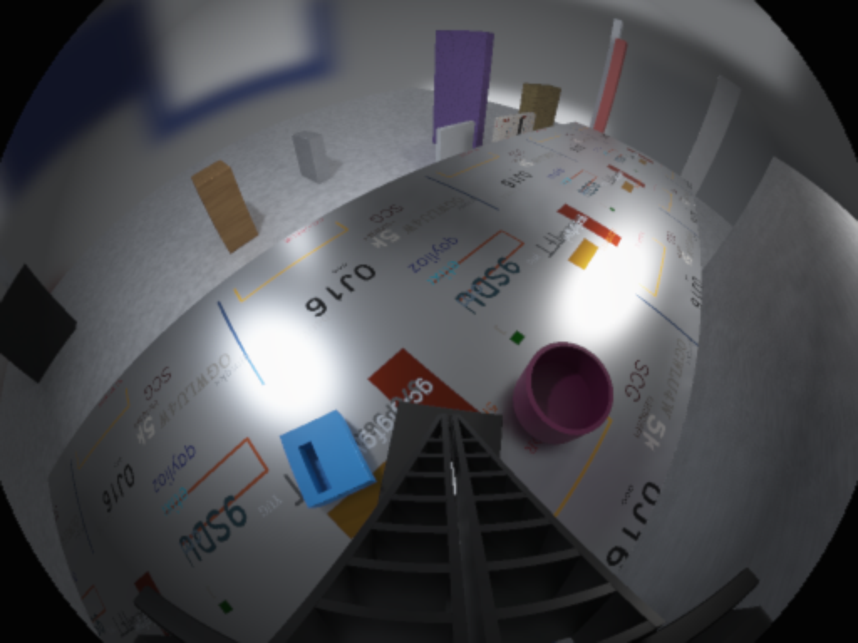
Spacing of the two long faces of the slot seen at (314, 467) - 1.2 centimetres
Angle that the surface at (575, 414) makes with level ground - 0 degrees
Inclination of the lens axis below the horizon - 55 degrees
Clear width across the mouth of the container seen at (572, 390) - 7.3 centimetres
